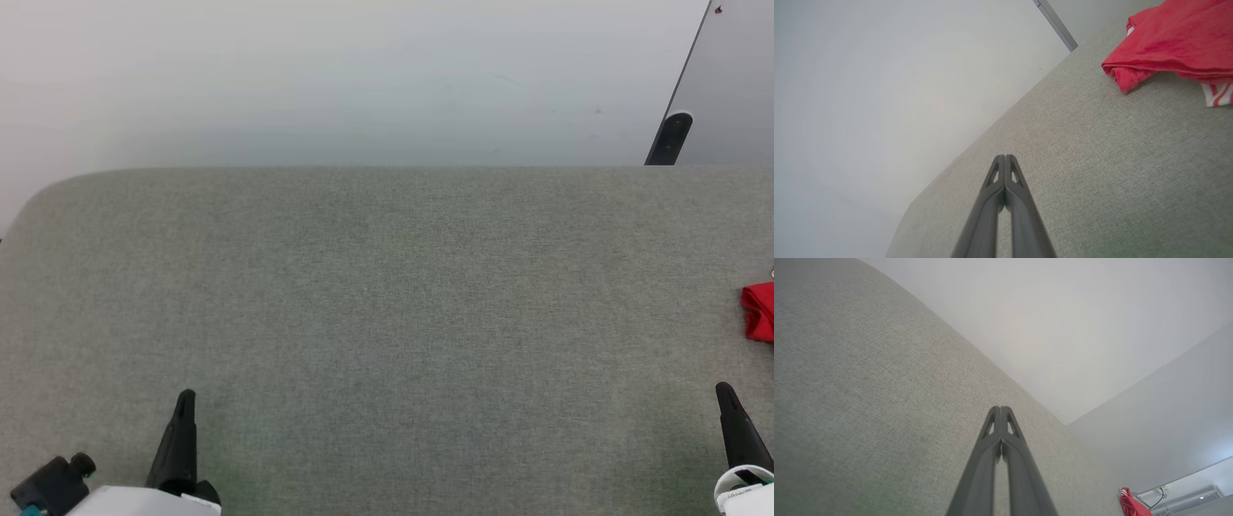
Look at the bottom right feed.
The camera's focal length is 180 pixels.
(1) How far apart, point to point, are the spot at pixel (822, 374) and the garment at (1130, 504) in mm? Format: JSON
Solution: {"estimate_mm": 650}
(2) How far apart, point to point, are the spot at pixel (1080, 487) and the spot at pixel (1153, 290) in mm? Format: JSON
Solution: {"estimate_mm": 585}
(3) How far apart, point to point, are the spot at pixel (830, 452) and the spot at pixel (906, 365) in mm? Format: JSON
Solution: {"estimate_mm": 128}
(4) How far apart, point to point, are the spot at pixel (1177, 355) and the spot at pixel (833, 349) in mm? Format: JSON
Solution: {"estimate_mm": 912}
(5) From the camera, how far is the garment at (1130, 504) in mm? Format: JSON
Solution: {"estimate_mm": 430}
